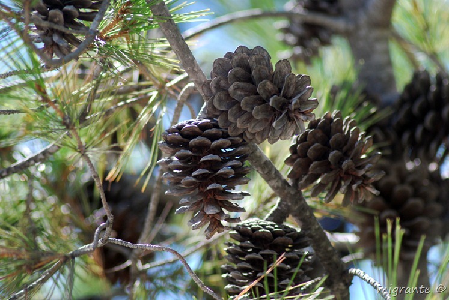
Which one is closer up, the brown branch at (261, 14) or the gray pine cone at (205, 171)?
the gray pine cone
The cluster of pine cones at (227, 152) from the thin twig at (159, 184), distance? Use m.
0.151 m
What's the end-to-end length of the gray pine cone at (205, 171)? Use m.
0.078 m
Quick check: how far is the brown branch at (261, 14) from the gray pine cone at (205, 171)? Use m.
0.314 m
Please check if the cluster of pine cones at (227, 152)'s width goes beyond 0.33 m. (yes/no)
no
